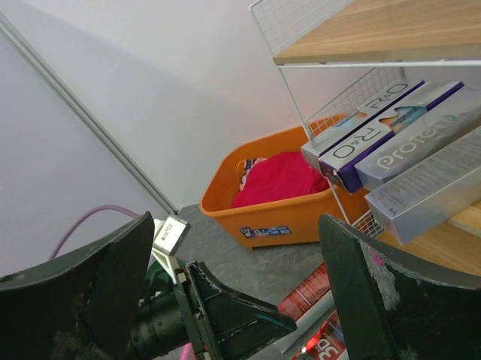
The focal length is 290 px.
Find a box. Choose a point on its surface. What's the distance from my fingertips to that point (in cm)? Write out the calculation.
Where the fingertips would meet: at (235, 221), depth ≈ 14.9 cm
Box: at (441, 185), depth ≈ 25.5 cm
Forward = object depth - fingertip depth = 25.5 - 14.9 = 10.6 cm
Right of the fingertips ≈ 18.0 cm
Down from the fingertips ≈ -1.6 cm
Total distance = √(forward² + right² + down²) = √(10.6² + 18.0² + (-1.6)²) = 21.0 cm
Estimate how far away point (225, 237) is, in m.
0.85
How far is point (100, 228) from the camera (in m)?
0.93
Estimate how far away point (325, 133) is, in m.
0.42
